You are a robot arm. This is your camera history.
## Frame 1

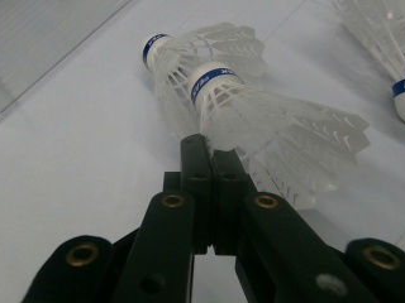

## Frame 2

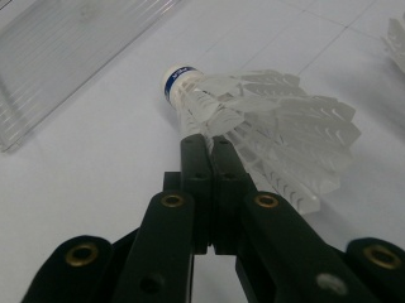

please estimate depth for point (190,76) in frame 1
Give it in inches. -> 5 inches from the camera.
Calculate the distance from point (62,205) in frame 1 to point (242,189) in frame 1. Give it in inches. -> That's roughly 5 inches.
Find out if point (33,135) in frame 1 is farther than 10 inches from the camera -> No.
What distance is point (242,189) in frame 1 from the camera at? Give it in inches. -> Roughly 3 inches from the viewpoint.
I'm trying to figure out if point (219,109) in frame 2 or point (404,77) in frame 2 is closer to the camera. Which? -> Pretty sure it's point (219,109) in frame 2.
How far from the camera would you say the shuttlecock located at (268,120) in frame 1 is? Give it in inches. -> Somewhere near 4 inches.
